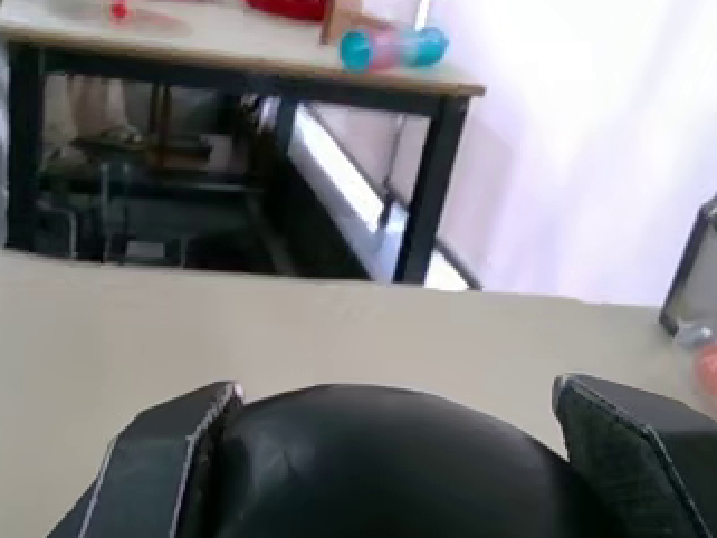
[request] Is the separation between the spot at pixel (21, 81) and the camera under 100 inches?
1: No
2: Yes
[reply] 2: Yes
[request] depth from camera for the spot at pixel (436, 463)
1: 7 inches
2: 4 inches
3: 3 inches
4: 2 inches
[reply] 3: 3 inches
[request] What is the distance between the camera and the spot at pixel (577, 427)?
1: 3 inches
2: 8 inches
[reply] 1: 3 inches
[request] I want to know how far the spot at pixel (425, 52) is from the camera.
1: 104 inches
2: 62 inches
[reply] 2: 62 inches
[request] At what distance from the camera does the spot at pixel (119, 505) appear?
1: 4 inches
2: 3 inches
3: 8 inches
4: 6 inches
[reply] 2: 3 inches
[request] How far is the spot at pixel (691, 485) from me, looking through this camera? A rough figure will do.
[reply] 3 inches
